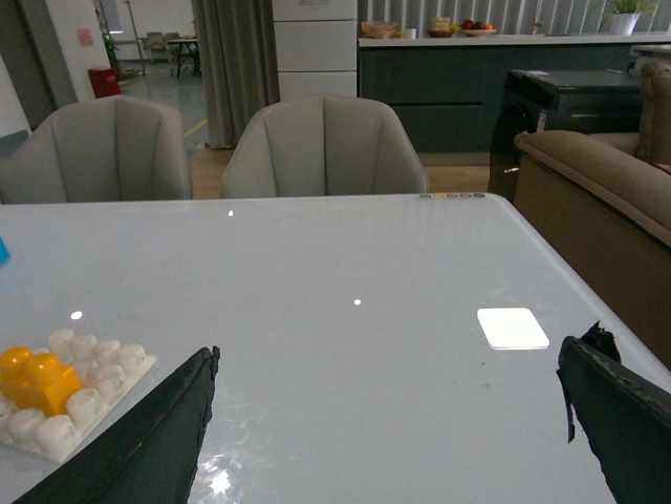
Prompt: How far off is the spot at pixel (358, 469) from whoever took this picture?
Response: 0.353 m

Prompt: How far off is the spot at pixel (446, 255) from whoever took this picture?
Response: 0.668 m

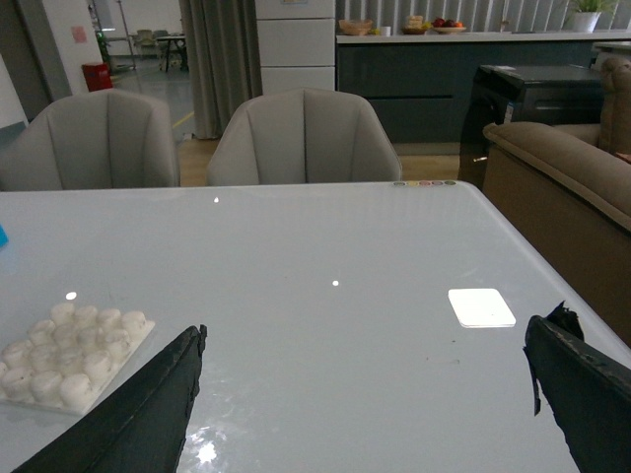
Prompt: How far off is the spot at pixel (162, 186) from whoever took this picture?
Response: 0.973 m

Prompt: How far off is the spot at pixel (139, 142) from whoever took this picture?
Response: 1.019 m

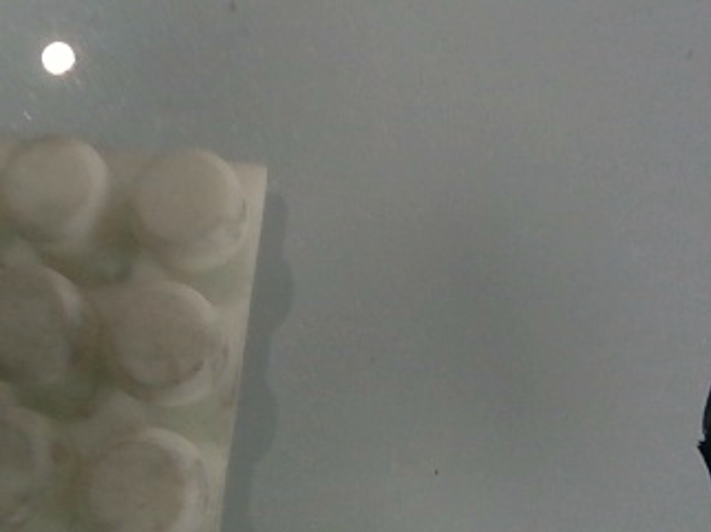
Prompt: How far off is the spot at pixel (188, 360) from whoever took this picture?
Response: 0.191 m

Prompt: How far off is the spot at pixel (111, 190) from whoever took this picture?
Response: 0.203 m

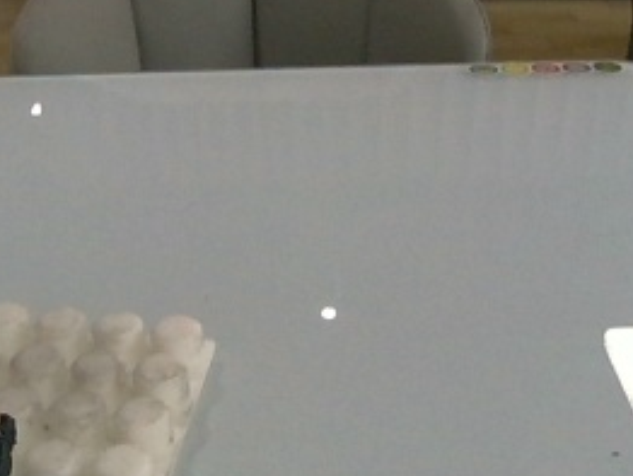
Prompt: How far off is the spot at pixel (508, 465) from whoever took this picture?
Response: 0.463 m

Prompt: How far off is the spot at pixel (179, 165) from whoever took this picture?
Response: 0.731 m

